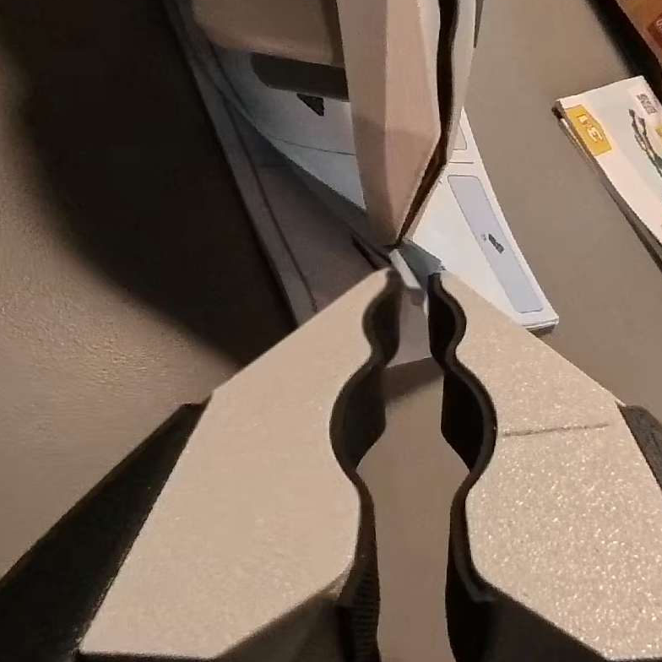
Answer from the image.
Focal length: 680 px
Input: Say whether the point at (80, 448) is located less than 3 inches from the camera that shot this.
Output: no
Input: Say whether the point at (279, 63) is located less than 4.1 inches from the camera that shot this.
Output: no
Input: Say whether the point at (512, 646) is located less than 5.3 inches from the camera that shot this.
Output: yes
Input: Say whether the point at (18, 345) is located less than 3 inches from the camera that shot this.
Output: no
Input: Say whether the point at (270, 143) is located less than 3.1 inches from the camera that shot this.
Output: no
